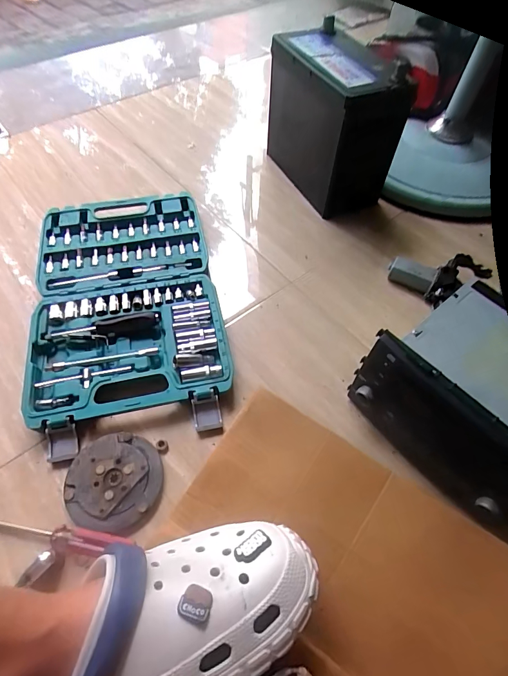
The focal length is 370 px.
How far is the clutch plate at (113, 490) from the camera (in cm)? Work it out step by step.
Edge pixels: (116, 432), (116, 534)
Real span ≈ 11.4 cm
Span in pixels = 534 − 432 = 102 px
Depth = focal length × real span / span in pixels = 370 × 11.4 / 102 = 41.4 cm
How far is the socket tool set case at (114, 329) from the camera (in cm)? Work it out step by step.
Edge pixels: (68, 207), (68, 461)
Real span ≈ 36.5 cm
Span in pixels = 461 − 207 = 254 px
Depth = focal length × real span / span in pixels = 370 × 36.5 / 254 = 53.2 cm
